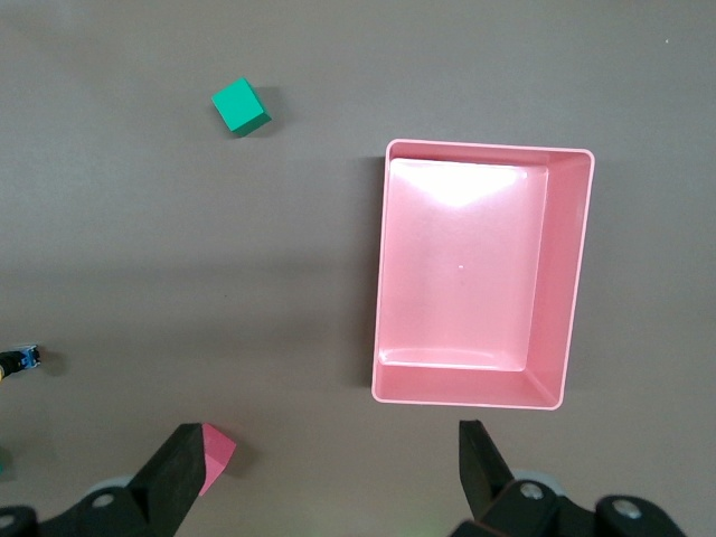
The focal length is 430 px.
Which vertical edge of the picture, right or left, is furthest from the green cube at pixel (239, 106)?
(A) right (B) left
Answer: A
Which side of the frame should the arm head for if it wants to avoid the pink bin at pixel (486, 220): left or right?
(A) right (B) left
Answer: B
